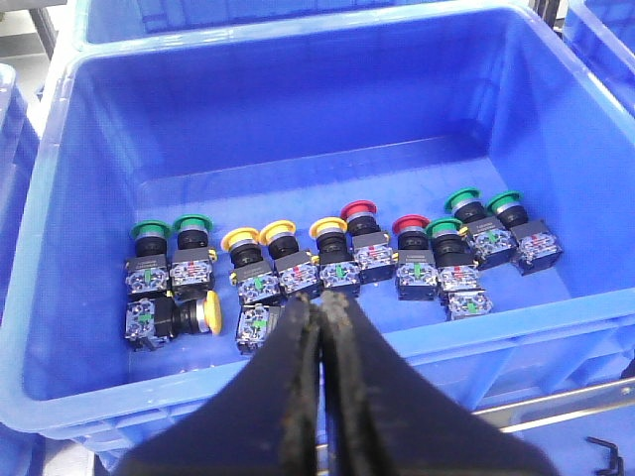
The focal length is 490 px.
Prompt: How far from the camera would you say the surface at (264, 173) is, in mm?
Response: 554 mm, roughly.

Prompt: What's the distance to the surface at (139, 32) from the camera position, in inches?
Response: 27.5 in or so.

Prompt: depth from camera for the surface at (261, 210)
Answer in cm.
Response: It's about 51.9 cm away.

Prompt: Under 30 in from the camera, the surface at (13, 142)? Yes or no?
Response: Yes.

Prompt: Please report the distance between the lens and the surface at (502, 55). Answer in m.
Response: Its depth is about 0.493 m.

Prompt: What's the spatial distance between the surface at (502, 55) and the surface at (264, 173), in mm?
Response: My estimate is 278 mm.

